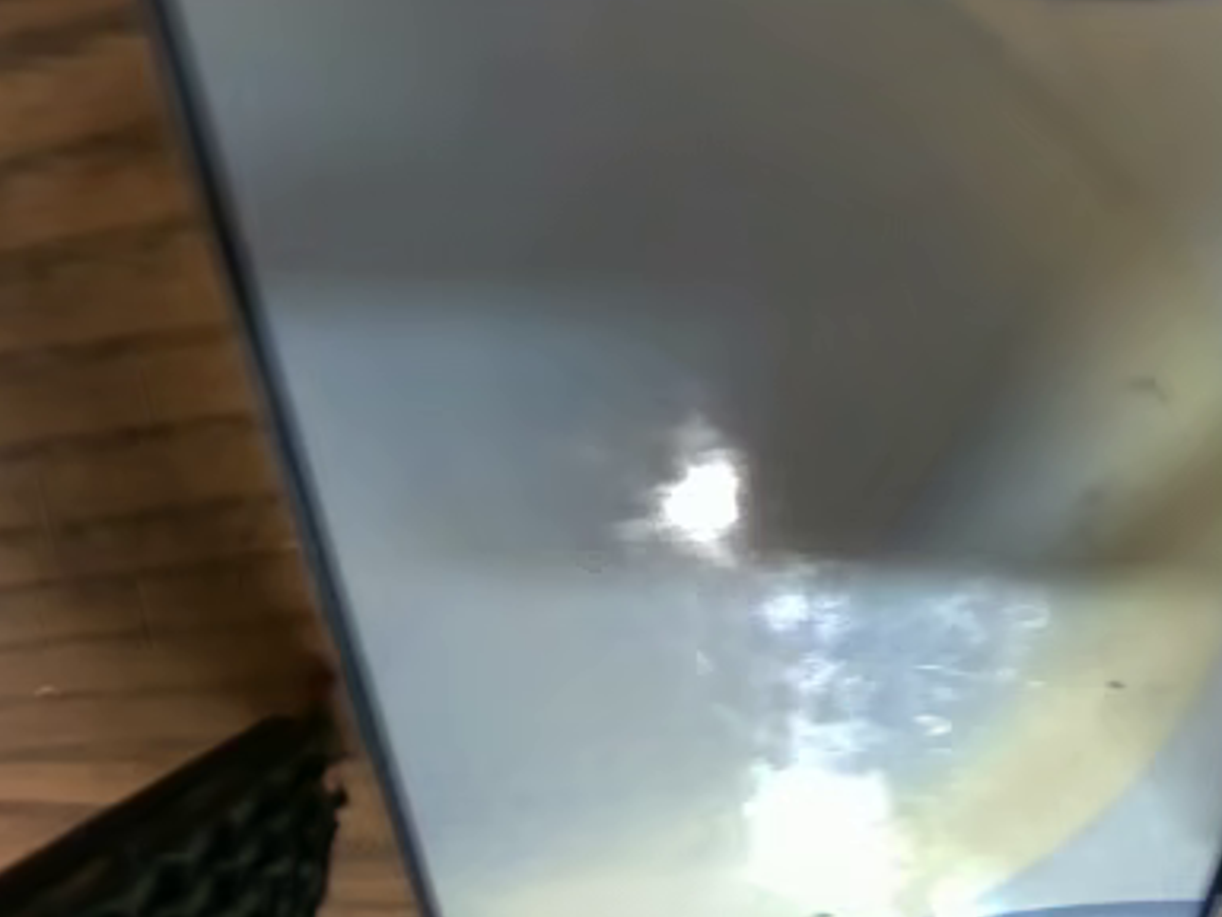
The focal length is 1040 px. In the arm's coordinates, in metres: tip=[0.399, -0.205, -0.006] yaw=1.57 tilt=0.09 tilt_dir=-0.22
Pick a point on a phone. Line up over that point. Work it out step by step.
Phone: pixel (851, 199)
Going straight down, the gripper lands at: (740, 775)
Gap right in the picture ≈ 0.007 m
Gap up in the picture ≈ 0.055 m
Picture right, in the arm's axes = (cos(yaw), sin(yaw)) = (cos(1.57), sin(1.57)) = (0.001, 1.000)
Picture up, in the arm's axes = (-sin(yaw), cos(yaw)) = (-1.000, 0.001)
Move = gap right · picture right + gap up · picture up = 0.007 · (0.001, 1.000) + 0.055 · (-1.000, 0.001) = (-0.055, 0.007) m
Target = tip + move = (0.399, -0.205) + (-0.055, 0.007) = (0.344, -0.198) m
Distance to move = √((-0.055)² + 0.007²) = 0.055 m
Lined up already (within 0.02 m)? 0.055 ≥ 0.02, so no
